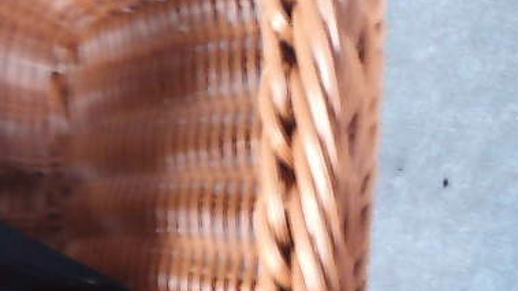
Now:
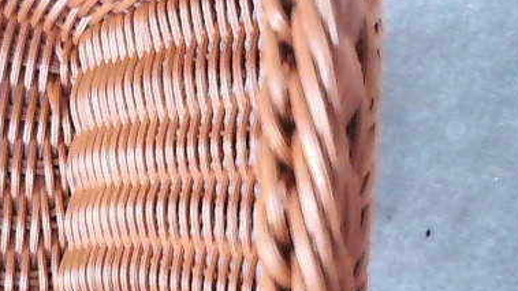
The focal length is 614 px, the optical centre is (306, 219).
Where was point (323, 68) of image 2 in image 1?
moved
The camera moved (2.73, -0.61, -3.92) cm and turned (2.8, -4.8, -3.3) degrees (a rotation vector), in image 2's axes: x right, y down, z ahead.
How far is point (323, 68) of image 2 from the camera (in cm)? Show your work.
Same point in image 1: it moved, so can't triangulate
Depth by eye ≈ 10.0 cm
